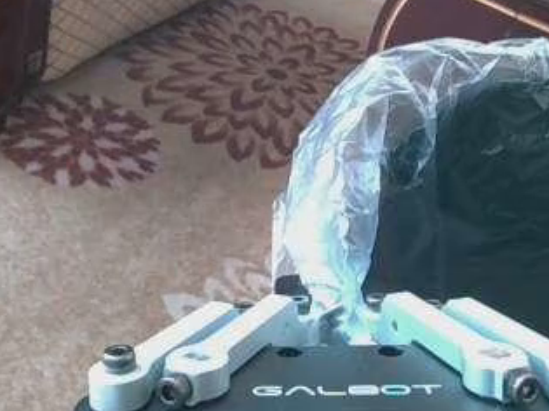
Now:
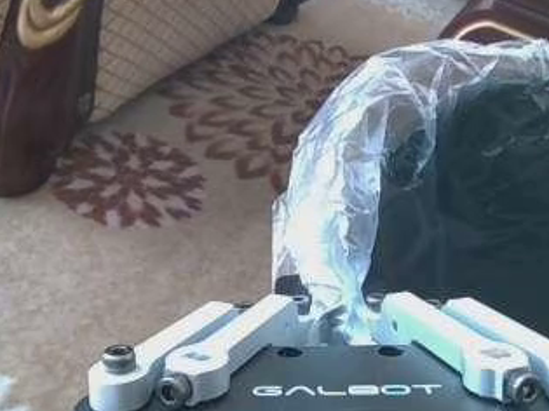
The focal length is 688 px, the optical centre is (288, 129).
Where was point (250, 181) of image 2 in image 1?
[205, 146]
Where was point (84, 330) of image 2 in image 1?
[27, 286]
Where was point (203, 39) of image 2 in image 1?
[163, 2]
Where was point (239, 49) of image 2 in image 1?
[201, 16]
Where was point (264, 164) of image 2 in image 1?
[220, 130]
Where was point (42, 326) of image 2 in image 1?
out of view
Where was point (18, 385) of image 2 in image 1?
out of view
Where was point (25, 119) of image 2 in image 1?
out of view
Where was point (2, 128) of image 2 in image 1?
out of view
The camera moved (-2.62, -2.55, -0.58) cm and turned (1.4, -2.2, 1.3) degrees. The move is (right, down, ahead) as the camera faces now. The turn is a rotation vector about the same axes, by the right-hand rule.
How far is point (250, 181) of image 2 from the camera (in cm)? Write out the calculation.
Same point in image 1: (205, 146)
Lens distortion: small
Corrected for the turn = (205, 146) rotated by (-1.4, 2.2, -1.3) degrees = (232, 164)
Parallax in x = 232 - 250 = -18 px
Pixels from centre = 232 - 288 = -56 px
Depth = (focal length * move right - pixels from centre * move ahead) / parallax = (688 * (-2.62) - (-56) * (-0.58)) / (-18) = (-1802.56 - 32.48) / (-18) = -1835.04 / (-18) = 101.9 cm
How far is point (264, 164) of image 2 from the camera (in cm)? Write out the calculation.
Same point in image 1: (220, 130)
Lens distortion: small
Corrected for the turn = (220, 130) rotated by (-1.4, 2.2, -1.3) degrees = (247, 148)
Parallax in x = 247 - 264 = -17 px
Pixels from centre = 247 - 288 = -41 px
Depth = (focal length * move right - pixels from centre * move ahead) / parallax = (688 * (-2.62) - (-41) * (-0.58)) / (-17) = (-1802.56 - 23.78) / (-17) = -1826.34 / (-17) = 107.4 cm
